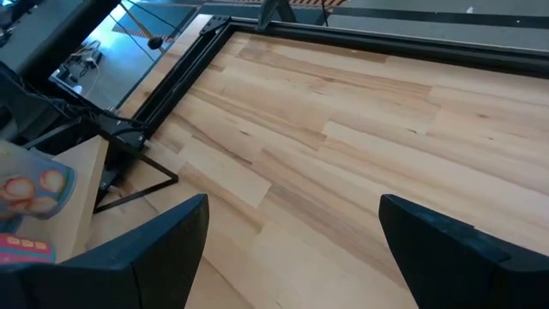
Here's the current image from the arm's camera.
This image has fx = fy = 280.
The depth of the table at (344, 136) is 0.377 metres.
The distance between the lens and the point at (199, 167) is 0.463 metres.
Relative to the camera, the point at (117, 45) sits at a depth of 3.239 metres.
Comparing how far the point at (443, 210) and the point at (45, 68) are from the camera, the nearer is the point at (443, 210).
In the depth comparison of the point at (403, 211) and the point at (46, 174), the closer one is the point at (403, 211).
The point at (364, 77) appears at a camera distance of 0.410 metres.
